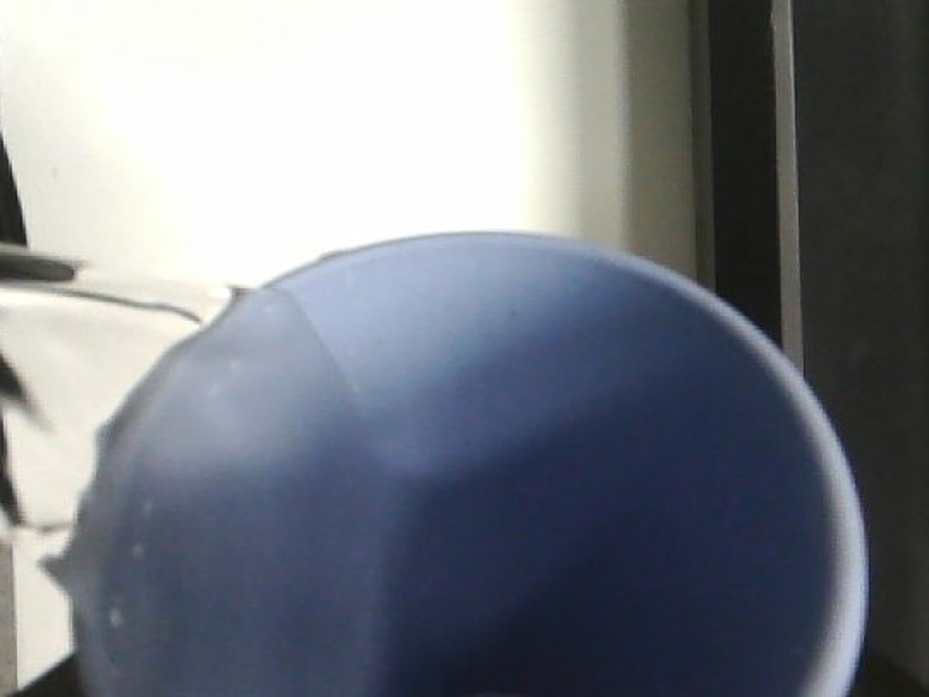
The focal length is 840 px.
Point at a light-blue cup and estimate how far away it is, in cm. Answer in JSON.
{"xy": [476, 533], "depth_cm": 14.5}
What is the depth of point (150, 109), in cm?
36.9
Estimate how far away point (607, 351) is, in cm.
11.6
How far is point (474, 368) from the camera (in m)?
0.126
